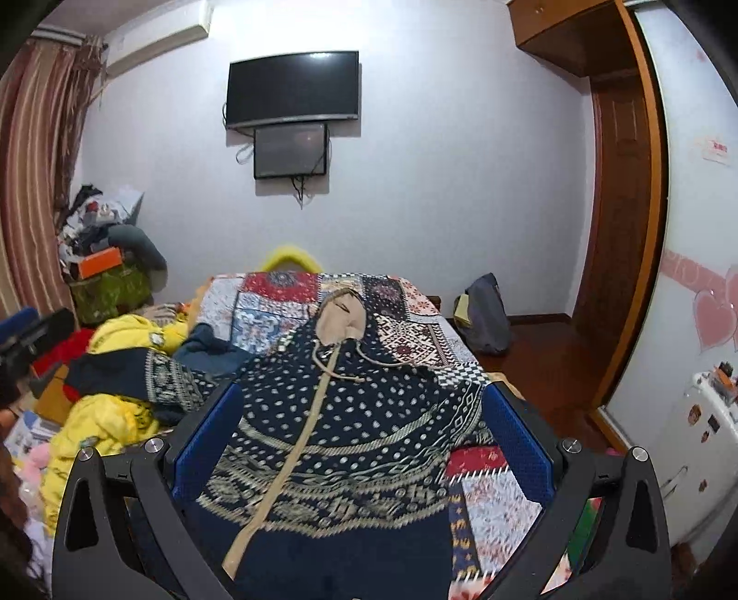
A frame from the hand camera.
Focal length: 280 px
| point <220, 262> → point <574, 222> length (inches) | 95.8 |
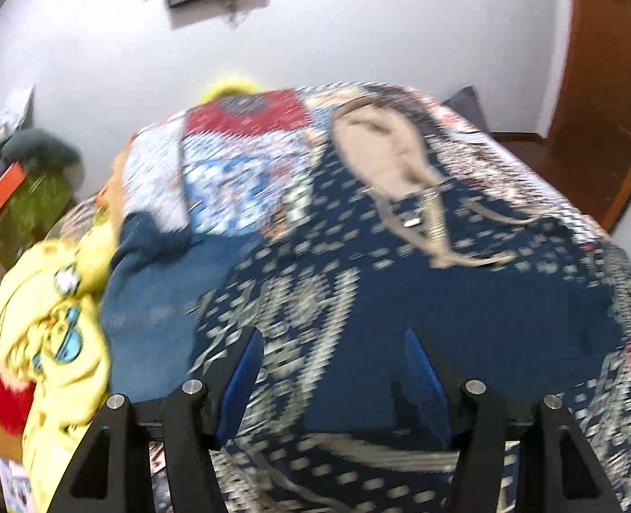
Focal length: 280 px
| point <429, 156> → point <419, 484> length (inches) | 15.1 |
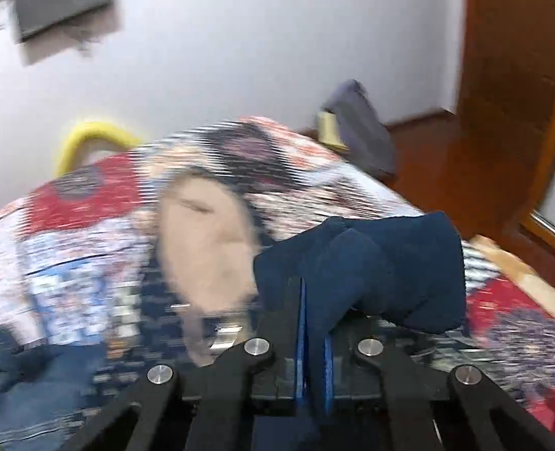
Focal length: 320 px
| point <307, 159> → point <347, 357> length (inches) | 22.0 |
